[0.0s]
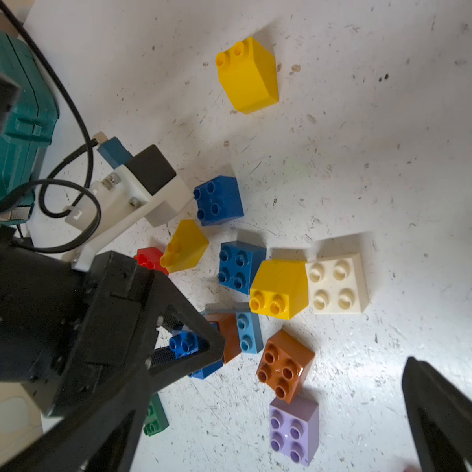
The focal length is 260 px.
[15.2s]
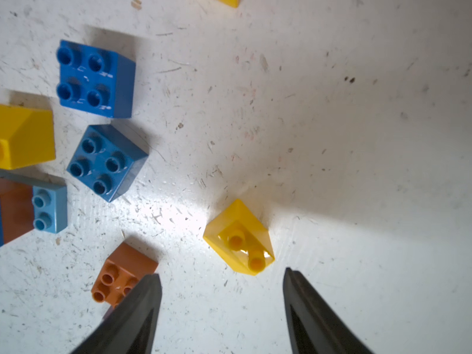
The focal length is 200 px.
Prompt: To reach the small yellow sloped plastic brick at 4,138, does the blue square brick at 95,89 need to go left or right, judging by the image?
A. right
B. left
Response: B. left

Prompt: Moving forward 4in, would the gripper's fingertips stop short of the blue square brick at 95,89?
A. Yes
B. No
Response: B. No

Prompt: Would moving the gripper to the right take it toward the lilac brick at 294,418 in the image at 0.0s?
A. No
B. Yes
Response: B. Yes

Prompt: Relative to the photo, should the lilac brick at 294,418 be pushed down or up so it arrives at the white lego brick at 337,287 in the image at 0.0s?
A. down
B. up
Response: B. up

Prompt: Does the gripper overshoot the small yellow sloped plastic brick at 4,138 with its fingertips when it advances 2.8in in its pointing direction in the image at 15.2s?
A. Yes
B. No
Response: A. Yes

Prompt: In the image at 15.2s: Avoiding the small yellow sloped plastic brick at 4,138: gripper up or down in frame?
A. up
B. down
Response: B. down

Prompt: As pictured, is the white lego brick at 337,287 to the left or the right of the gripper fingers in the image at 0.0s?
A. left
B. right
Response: B. right

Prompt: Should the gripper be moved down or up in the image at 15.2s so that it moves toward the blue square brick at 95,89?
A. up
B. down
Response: A. up

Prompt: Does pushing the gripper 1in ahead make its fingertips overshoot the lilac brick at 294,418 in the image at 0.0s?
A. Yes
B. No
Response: B. No

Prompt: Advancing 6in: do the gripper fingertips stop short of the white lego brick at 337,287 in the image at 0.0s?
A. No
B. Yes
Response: A. No

